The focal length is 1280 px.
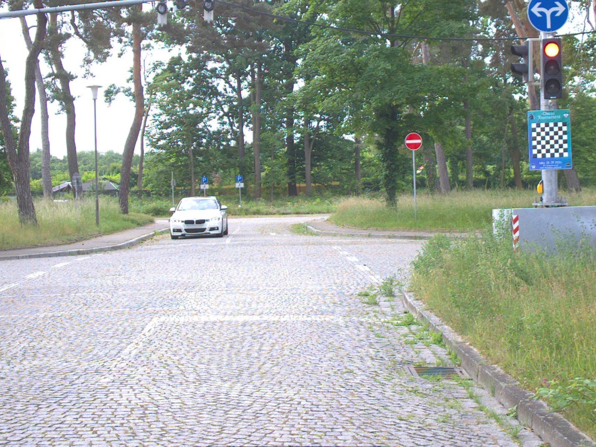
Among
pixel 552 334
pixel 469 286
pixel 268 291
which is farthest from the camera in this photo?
pixel 268 291

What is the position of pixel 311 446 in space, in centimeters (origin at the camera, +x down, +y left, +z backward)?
(132, -8, -763)

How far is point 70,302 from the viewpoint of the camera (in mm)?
18196

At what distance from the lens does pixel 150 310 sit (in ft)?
53.5

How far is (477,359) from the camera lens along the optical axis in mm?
11253

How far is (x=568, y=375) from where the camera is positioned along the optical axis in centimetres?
900

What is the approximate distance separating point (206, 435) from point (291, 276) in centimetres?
1388

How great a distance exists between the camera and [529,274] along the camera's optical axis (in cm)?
1425

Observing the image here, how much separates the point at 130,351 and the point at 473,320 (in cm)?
347

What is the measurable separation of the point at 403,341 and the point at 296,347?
1.43 m

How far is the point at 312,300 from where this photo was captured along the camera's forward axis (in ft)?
57.0

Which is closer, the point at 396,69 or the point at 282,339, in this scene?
the point at 282,339

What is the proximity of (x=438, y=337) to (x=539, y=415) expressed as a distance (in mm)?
4740

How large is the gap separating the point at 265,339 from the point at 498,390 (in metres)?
3.57

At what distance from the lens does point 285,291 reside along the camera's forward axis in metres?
18.7

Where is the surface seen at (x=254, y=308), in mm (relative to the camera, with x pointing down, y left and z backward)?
(1079, 560, -16296)

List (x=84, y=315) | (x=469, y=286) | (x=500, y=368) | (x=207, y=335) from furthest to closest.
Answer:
1. (x=84, y=315)
2. (x=469, y=286)
3. (x=207, y=335)
4. (x=500, y=368)

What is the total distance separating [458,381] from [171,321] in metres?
4.73

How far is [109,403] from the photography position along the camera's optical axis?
9028 mm

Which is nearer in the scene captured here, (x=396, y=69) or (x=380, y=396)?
(x=380, y=396)

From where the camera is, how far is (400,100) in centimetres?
4525

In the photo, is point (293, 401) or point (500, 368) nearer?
point (293, 401)

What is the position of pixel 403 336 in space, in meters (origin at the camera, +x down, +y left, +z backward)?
(1.20, -1.12, -13.65)
